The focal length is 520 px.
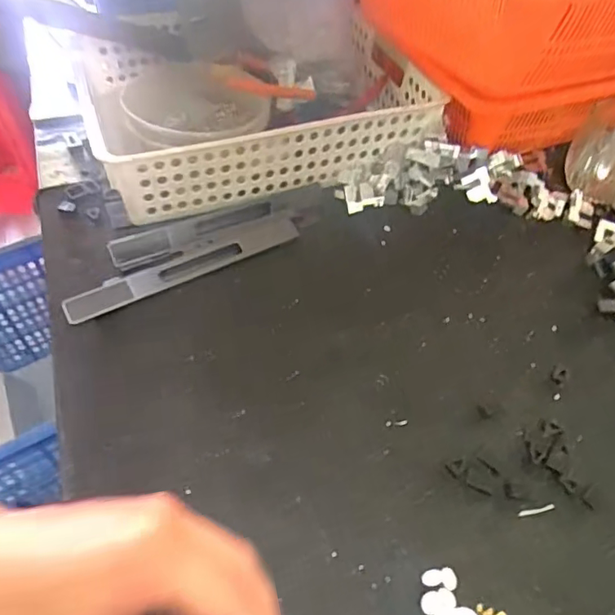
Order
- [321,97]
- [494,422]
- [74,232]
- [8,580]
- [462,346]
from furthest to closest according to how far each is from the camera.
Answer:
[321,97] → [74,232] → [462,346] → [494,422] → [8,580]

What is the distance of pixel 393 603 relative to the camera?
0.314m

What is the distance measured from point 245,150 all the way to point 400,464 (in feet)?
0.970

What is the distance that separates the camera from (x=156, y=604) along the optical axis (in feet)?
0.731

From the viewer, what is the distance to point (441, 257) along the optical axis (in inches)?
19.52

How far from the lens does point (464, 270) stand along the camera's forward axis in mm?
487

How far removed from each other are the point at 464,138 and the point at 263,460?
387 mm

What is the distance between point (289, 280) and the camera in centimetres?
46.7

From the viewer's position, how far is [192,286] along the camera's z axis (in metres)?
0.450

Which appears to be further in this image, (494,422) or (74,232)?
(74,232)

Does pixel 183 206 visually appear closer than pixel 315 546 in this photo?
No

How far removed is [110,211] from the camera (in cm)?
50.1

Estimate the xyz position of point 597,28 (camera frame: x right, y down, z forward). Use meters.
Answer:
(0.239, -0.230, 0.432)

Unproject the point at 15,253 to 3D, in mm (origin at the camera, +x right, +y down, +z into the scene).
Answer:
(-426, -79, 762)

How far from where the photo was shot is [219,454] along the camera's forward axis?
1.197ft

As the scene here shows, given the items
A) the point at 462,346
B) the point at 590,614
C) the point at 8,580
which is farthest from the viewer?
the point at 462,346

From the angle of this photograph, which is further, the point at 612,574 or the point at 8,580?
the point at 612,574

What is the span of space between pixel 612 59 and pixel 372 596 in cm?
50.1

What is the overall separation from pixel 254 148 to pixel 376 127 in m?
0.129

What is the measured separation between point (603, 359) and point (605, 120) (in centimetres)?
28.0

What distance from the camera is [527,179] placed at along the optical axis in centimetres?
54.6

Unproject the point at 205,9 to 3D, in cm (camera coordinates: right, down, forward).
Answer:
(-11.0, -32.2, 56.5)

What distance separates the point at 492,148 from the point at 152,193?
0.357 meters
